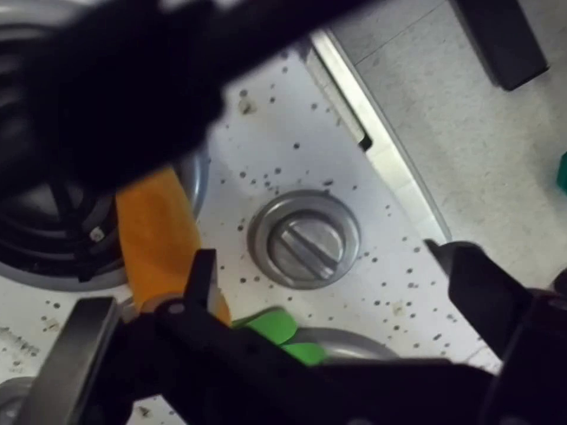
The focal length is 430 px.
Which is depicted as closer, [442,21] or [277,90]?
[277,90]

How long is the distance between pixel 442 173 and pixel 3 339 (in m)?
0.775

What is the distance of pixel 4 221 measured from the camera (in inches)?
7.82

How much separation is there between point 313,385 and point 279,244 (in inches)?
5.24

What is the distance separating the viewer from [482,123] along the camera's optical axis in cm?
81.1

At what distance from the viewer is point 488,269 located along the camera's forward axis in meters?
0.136

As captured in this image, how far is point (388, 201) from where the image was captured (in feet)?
0.693

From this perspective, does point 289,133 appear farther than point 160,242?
Yes

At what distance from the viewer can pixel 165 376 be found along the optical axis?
3.90 inches

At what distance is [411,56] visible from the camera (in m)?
0.762

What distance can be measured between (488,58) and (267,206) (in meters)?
0.695

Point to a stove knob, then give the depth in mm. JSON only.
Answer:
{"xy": [305, 239], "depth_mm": 209}

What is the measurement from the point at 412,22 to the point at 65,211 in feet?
2.323

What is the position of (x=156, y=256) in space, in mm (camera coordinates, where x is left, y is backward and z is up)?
(50, -169, -17)

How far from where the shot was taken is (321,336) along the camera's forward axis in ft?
0.763

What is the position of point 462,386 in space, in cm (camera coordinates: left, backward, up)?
(-3.4, -8.4, -3.3)

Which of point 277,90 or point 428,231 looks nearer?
point 277,90

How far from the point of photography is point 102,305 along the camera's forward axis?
105 millimetres
